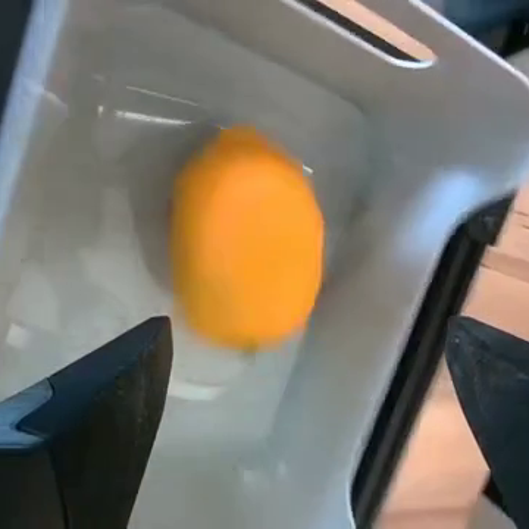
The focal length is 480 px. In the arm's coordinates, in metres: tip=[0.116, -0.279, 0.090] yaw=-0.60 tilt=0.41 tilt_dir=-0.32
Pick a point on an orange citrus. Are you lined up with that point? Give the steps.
Orange citrus: at (247, 257)
Going straight down, the gripper lands at: (234, 274)
Offset right in the picture ≈ 0.006 m
Offset up in the picture ≈ 0.005 m
Picture right, in the arm's axes = (cos(yaw), sin(yaw)) = (cos(-0.60), sin(-0.60)) = (0.825, -0.565)
Picture up, in the arm's axes = (-sin(yaw), cos(yaw)) = (0.565, 0.825)
Move = offset right * picture right + offset up * picture up = 0.006 * (0.825, -0.565) + 0.005 * (0.565, 0.825) = (0.008, 0.001) m
Goal = tip + move = (0.116, -0.279) + (0.008, 0.001) = (0.124, -0.278) m
Length of the move = sqrt(0.008^2 + 0.001^2) = 0.008 m
Lined up (within 0.02 m)? 0.008 < 0.02, so yes
